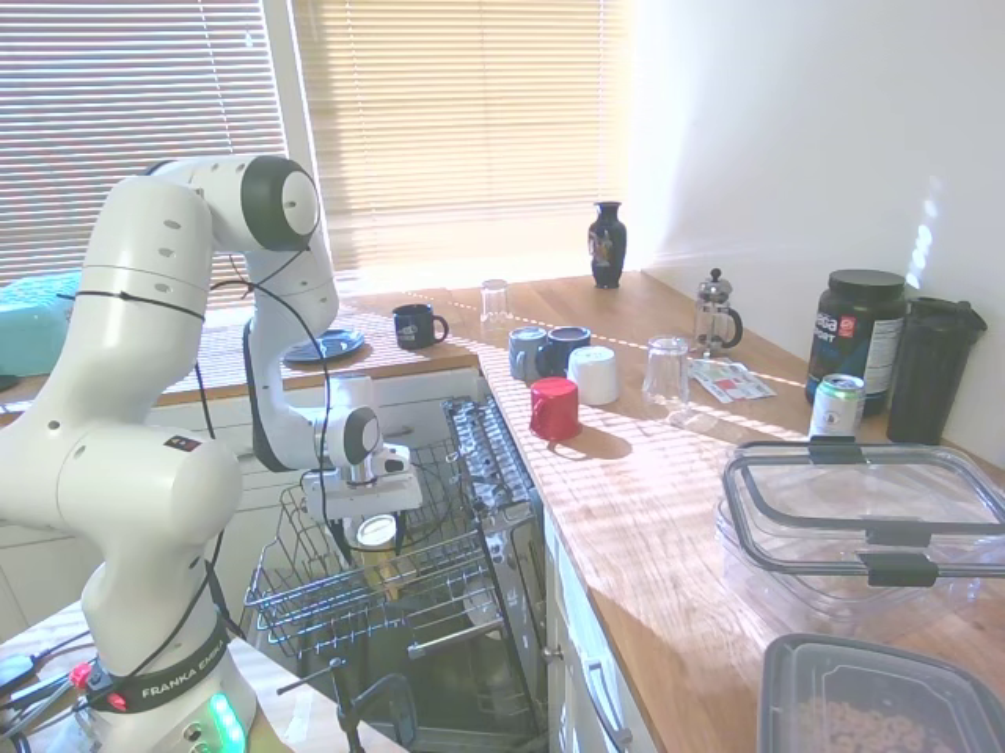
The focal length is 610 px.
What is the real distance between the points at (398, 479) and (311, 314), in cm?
37.7
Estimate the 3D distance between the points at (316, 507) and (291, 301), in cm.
42.3
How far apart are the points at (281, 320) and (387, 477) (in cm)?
36.3
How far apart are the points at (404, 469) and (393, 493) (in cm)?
5.1
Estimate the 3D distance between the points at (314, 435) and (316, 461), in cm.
4.5
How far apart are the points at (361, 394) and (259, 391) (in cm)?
16.2
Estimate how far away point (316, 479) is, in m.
1.051
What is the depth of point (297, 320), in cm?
81.1
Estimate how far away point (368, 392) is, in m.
1.013
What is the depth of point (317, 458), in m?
0.927
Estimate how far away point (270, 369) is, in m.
0.881
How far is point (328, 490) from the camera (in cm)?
106.1
